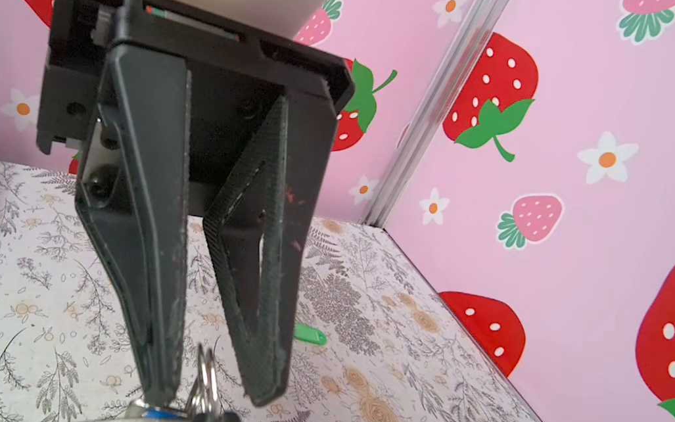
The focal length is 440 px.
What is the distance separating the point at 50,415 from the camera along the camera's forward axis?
1.054 feet

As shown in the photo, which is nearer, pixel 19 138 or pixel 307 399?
pixel 307 399

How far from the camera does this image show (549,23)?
0.749 metres

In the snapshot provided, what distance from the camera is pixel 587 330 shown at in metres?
0.660

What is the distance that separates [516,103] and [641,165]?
190 mm

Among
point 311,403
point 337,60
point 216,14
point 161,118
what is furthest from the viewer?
point 311,403

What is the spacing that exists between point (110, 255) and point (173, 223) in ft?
0.118

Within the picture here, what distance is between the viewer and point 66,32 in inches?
4.31

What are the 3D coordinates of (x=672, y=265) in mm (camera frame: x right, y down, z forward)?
(349, 54, 605)

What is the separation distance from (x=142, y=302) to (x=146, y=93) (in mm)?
51

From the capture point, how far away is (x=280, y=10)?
0.136 m

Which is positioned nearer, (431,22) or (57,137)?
(57,137)

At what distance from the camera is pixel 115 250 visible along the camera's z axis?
12.1 centimetres

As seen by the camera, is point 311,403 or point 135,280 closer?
point 135,280

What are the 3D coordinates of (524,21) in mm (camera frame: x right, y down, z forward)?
(276, -279, 778)

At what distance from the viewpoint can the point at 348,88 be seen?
0.163 m

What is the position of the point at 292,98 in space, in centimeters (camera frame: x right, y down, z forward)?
(-1.4, -3.2, 13.2)

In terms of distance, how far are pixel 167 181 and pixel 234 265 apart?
50 mm

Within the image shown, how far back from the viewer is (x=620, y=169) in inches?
25.87

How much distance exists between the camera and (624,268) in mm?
640

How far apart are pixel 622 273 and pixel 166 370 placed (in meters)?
0.656

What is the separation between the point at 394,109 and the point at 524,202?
25.9cm

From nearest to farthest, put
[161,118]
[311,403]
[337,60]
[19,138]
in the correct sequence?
[161,118]
[337,60]
[311,403]
[19,138]
